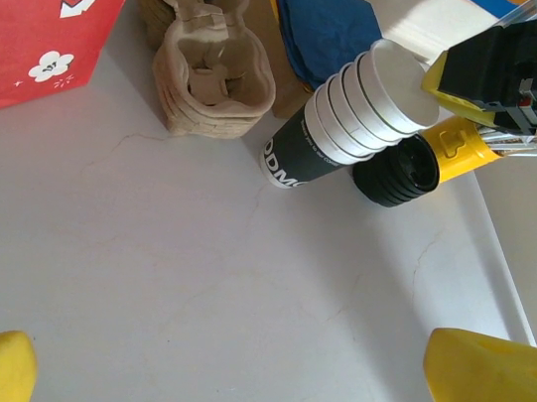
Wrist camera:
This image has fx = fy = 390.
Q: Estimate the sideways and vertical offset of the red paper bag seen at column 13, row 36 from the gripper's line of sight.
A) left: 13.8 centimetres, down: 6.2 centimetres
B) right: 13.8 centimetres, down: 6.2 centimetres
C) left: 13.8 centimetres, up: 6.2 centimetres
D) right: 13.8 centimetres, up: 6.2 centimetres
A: C
